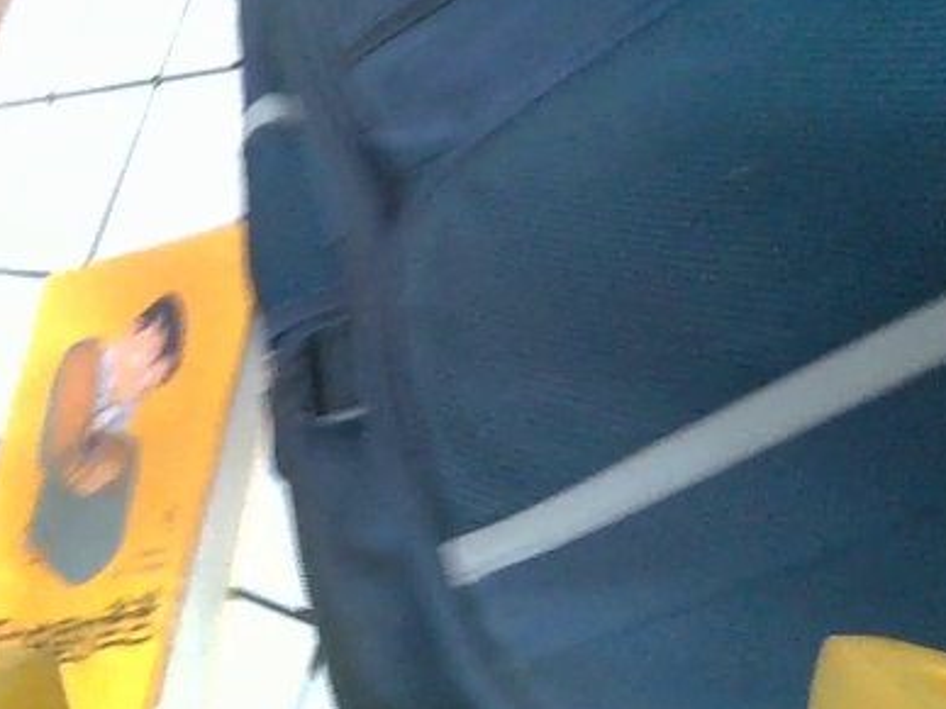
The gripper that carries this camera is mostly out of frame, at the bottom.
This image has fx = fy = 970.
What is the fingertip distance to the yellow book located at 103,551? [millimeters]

258mm

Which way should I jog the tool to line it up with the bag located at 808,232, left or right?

Right

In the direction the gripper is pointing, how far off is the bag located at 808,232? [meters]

0.091m

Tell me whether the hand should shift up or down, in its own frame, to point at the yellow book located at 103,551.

Down

